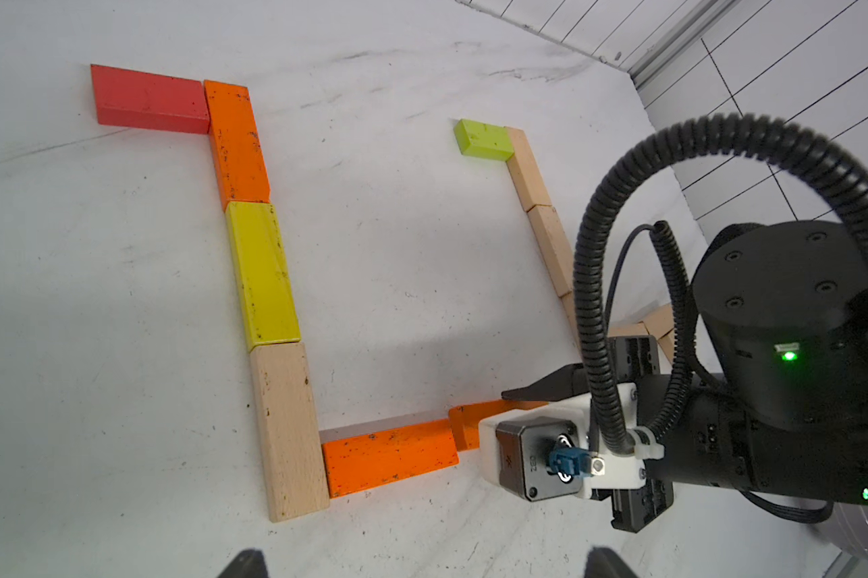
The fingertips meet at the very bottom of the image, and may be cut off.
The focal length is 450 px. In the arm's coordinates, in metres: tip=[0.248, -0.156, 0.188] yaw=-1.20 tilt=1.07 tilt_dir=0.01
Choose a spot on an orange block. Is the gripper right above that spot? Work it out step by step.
Orange block: pixel (233, 131)
Going straight down, the gripper lands at: (230, 572)
Gap right in the image ≈ -0.046 m
Gap up in the image ≈ 0.238 m
Image right, in the arm's axes = (cos(yaw), sin(yaw)) = (cos(-1.20), sin(-1.20)) = (0.362, -0.932)
Image up, in the arm's axes = (-sin(yaw), cos(yaw)) = (0.932, 0.362)
Move = gap right * image right + gap up * image up = -0.046 * (0.362, -0.932) + 0.238 * (0.932, 0.362) = (0.205, 0.129) m
Target = tip + move = (0.248, -0.156) + (0.205, 0.129) = (0.453, -0.027) m
Distance to move = sqrt(0.205^2 + 0.129^2) = 0.242 m
Lined up (within 0.02 m)? 0.242 >= 0.02, so no
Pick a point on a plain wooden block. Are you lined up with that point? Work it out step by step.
Plain wooden block: pixel (279, 364)
Going straight down, the gripper lands at: (230, 572)
Gap right in the image ≈ 0.006 m
Gap up in the image ≈ 0.098 m
Image right, in the arm's axes = (cos(yaw), sin(yaw)) = (cos(-1.20), sin(-1.20)) = (0.362, -0.932)
Image up, in the arm's axes = (-sin(yaw), cos(yaw)) = (0.932, 0.362)
Move = gap right * image right + gap up * image up = 0.006 * (0.362, -0.932) + 0.098 * (0.932, 0.362) = (0.094, 0.030) m
Target = tip + move = (0.248, -0.156) + (0.094, 0.030) = (0.342, -0.126) m
Distance to move = sqrt(0.094^2 + 0.030^2) = 0.099 m
Lined up (within 0.02 m)? 0.099 >= 0.02, so no
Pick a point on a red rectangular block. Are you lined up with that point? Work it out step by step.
Red rectangular block: pixel (139, 100)
Going straight down, the gripper lands at: (230, 572)
Gap right in the image ≈ -0.099 m
Gap up in the image ≈ 0.231 m
Image right, in the arm's axes = (cos(yaw), sin(yaw)) = (cos(-1.20), sin(-1.20)) = (0.362, -0.932)
Image up, in the arm's axes = (-sin(yaw), cos(yaw)) = (0.932, 0.362)
Move = gap right * image right + gap up * image up = -0.099 * (0.362, -0.932) + 0.231 * (0.932, 0.362) = (0.179, 0.176) m
Target = tip + move = (0.248, -0.156) + (0.179, 0.176) = (0.427, 0.020) m
Distance to move = sqrt(0.179^2 + 0.176^2) = 0.251 m
Lined up (within 0.02 m)? 0.251 >= 0.02, so no
